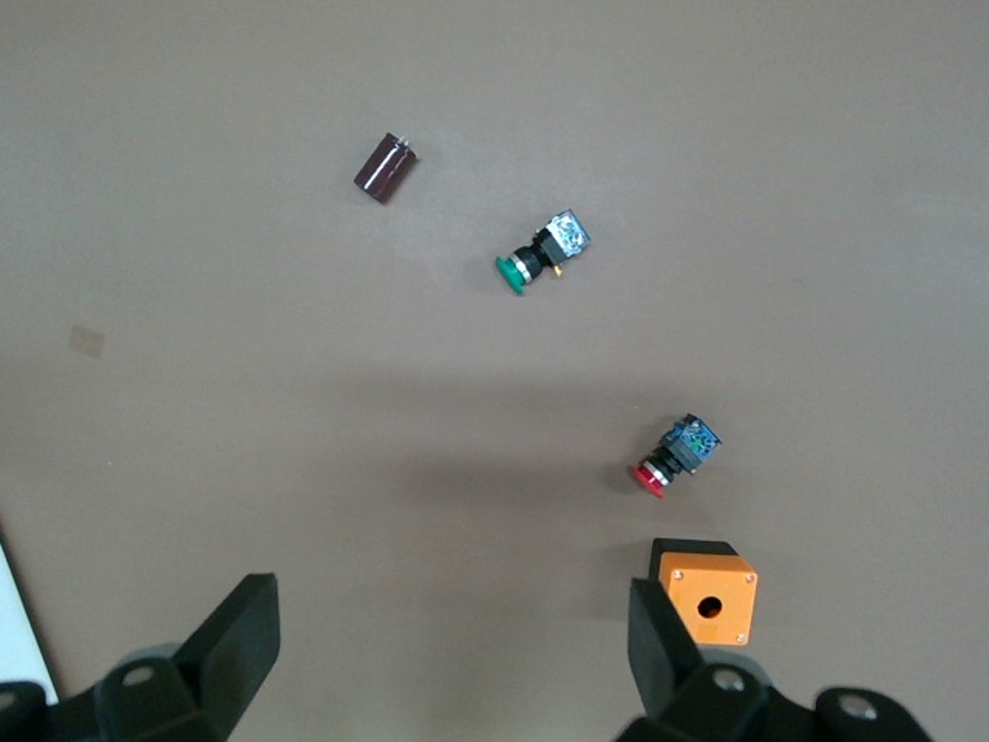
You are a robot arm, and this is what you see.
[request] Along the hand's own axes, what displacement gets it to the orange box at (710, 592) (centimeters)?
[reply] right: 20.0, down: 17.4, forward: 34.0
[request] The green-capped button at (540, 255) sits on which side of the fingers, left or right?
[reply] right
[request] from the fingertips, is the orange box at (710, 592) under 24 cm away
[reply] no
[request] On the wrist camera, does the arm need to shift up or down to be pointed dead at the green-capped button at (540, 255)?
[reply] up
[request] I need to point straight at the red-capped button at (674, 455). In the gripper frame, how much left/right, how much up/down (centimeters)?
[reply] right: 17.3, down: 5.7
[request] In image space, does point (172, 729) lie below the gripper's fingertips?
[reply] yes
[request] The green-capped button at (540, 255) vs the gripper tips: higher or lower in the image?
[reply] higher
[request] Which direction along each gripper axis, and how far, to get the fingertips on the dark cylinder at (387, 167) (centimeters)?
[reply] left: 7.9, up: 19.2, forward: 36.1
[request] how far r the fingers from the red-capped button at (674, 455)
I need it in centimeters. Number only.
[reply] 41.0
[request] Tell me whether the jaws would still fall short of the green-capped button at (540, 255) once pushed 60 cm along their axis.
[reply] no
